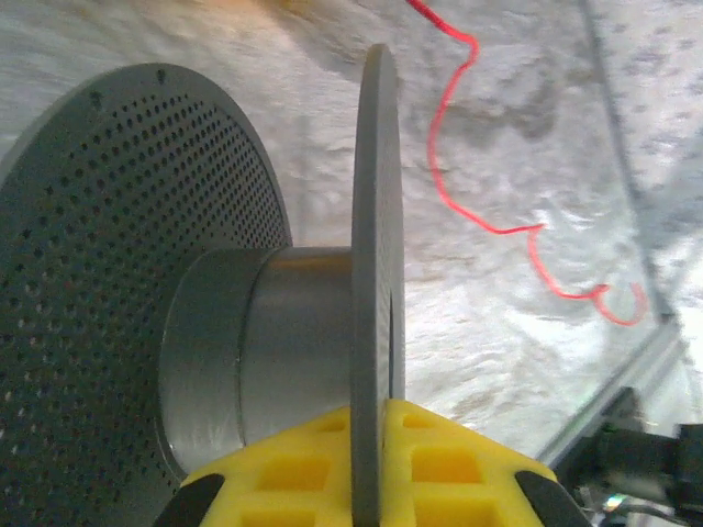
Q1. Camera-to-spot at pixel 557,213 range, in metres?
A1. 0.460 m

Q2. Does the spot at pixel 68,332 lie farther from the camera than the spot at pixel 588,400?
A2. No

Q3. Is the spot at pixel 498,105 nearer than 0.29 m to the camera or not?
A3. No

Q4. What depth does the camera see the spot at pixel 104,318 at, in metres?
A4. 0.106 m

